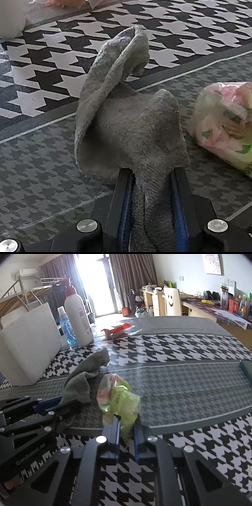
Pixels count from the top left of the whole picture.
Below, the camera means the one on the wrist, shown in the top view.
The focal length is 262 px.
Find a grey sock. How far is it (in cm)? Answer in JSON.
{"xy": [126, 119], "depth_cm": 12.3}
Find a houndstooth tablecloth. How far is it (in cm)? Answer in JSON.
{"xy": [234, 13], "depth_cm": 27.4}
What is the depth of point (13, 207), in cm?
11.9
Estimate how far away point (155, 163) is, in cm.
11.4
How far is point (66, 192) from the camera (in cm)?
12.9
